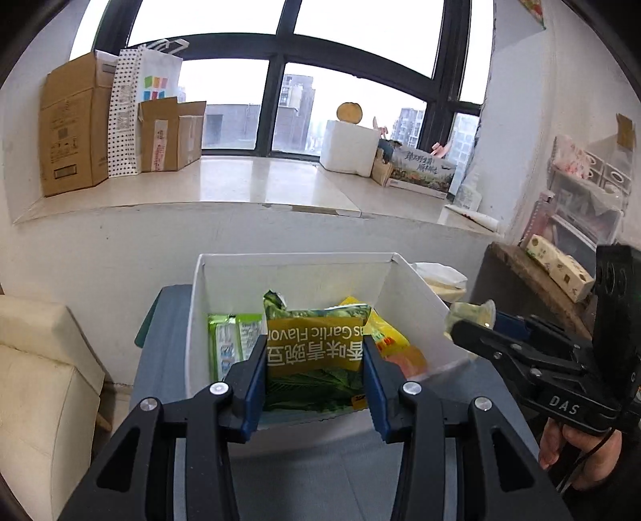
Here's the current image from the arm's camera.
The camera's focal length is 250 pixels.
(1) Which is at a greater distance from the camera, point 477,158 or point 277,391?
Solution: My answer is point 477,158.
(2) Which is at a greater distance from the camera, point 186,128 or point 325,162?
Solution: My answer is point 325,162.
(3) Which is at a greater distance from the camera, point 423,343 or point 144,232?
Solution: My answer is point 144,232.
